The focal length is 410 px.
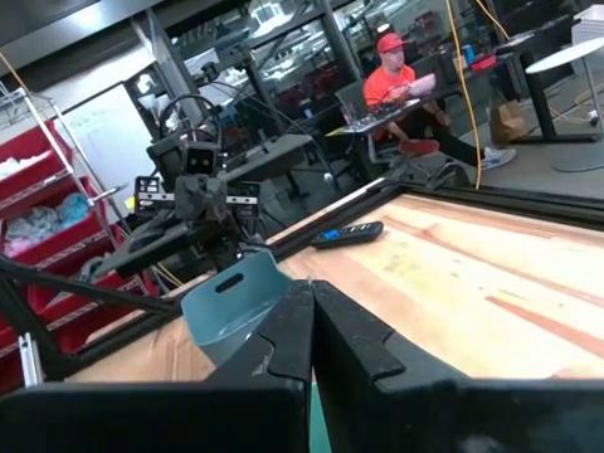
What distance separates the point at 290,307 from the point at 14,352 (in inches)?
111.50

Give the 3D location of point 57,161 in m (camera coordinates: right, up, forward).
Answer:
(-1.355, 0.358, 2.167)

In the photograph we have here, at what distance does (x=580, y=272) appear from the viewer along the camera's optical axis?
39.1 centimetres

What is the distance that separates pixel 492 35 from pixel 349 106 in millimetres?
1288

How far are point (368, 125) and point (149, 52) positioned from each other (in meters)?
1.834

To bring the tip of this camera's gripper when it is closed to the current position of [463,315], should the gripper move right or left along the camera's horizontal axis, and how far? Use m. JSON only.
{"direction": "right", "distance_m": 0.154}

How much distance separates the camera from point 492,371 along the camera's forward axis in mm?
330

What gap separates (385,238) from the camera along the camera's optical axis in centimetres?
66.5

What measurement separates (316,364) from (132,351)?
2.299ft

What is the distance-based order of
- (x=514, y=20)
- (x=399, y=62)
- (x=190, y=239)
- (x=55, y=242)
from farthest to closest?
(x=514, y=20), (x=399, y=62), (x=55, y=242), (x=190, y=239)

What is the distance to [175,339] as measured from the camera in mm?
663

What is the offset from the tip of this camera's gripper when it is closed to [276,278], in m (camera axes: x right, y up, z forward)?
(-0.042, -0.057, 0.487)

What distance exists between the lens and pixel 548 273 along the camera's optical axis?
1.345 feet

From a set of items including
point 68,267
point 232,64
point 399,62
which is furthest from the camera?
point 232,64

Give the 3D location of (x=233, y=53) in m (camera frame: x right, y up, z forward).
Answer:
(-0.628, 1.572, 3.682)

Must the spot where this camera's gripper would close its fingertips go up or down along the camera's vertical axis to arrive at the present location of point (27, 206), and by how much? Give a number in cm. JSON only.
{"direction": "up", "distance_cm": 13.3}

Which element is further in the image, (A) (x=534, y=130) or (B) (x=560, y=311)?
(A) (x=534, y=130)

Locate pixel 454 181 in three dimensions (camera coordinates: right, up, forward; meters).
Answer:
(0.262, 0.077, 0.724)

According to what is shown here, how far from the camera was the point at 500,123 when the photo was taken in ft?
10.800

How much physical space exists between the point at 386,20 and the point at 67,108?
284.0 cm

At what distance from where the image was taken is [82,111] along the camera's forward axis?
282.2 centimetres

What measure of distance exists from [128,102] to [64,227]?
1.113m

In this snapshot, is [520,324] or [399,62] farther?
[399,62]

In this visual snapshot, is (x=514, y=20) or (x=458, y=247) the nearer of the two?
(x=458, y=247)

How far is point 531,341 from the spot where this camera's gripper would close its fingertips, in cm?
30.4

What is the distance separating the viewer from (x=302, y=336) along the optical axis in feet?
0.238

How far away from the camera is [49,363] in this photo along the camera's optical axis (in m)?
0.705
